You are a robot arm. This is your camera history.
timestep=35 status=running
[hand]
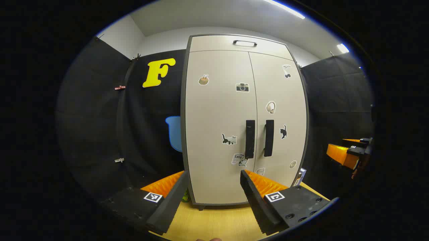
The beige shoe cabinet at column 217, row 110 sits 35.6cm from the camera.
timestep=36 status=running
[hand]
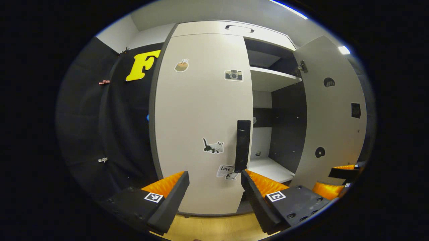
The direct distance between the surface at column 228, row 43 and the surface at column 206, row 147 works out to 34.8cm.
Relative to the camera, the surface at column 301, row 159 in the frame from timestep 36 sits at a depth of 27.0cm.
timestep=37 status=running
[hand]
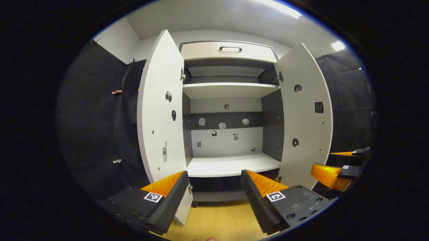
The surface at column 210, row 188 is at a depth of 50.3cm.
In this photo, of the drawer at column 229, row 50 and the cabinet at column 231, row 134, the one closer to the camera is the drawer.
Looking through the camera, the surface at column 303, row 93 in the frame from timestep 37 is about 25.2cm away.
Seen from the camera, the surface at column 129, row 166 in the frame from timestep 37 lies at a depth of 58.8cm.
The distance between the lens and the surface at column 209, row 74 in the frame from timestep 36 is 24.4cm.
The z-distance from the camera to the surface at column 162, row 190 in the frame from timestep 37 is 7.5cm.
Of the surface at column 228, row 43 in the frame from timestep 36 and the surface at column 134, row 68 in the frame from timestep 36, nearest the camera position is the surface at column 228, row 43 in the frame from timestep 36.
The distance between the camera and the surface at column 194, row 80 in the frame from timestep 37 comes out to 67.5cm.
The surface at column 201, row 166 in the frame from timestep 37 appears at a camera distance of 49.9cm.
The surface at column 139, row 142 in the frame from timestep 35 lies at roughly 72.3cm from the camera.
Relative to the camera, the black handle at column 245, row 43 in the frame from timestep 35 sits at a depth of 34.6cm.
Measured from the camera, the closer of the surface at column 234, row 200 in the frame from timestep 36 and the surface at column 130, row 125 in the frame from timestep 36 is the surface at column 234, row 200 in the frame from timestep 36.
